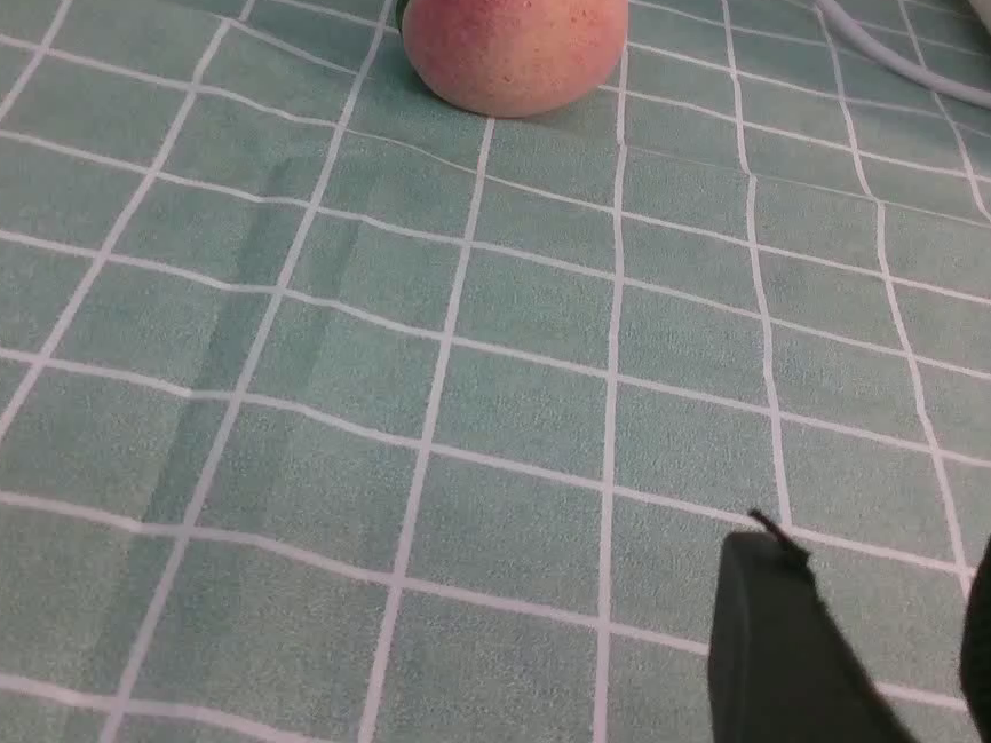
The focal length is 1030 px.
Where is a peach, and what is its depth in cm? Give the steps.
Location: (515, 17)
Edge pixels: (401, 18), (626, 18)
Size in pixels = 626 - 401 = 225 px
Real size ~ 7.2 cm
Depth = focal length * real size / size in pixels = 1030 * 7.2 / 225 = 33.0 cm
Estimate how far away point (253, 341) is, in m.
0.255
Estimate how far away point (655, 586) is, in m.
0.238
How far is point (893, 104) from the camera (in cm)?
43.8
